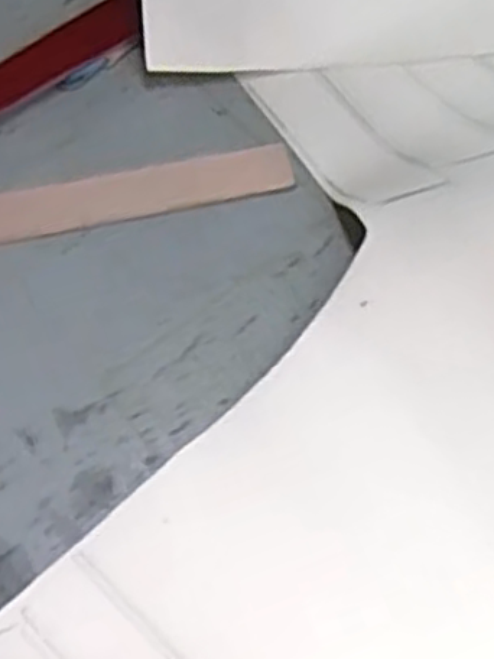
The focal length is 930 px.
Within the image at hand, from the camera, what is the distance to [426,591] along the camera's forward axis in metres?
0.337

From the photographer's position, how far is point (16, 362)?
0.375m

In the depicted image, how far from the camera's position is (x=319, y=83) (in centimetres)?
43.4

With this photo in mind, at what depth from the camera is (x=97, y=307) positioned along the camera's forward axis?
384mm

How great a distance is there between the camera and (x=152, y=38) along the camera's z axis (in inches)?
16.71

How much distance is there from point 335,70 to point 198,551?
0.230 metres

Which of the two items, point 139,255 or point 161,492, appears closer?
point 161,492

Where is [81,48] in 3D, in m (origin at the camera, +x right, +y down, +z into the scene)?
(-0.078, -0.133, 0.432)

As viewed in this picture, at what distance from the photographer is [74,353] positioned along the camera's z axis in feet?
1.228

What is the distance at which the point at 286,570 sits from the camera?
1.131ft

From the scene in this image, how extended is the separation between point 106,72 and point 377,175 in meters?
0.139

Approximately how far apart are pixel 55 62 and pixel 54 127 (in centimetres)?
3.3

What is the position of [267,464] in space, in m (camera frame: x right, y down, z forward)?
(0.008, 0.051, 0.356)

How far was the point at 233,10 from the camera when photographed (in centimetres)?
42.8

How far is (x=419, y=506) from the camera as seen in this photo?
0.347m

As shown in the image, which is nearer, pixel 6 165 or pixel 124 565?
pixel 124 565

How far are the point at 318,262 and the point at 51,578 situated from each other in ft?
0.539

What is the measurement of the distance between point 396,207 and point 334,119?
0.071 metres

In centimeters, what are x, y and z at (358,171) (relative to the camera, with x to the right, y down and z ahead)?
(4.9, -6.9, 40.2)

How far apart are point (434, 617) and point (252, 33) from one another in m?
0.266
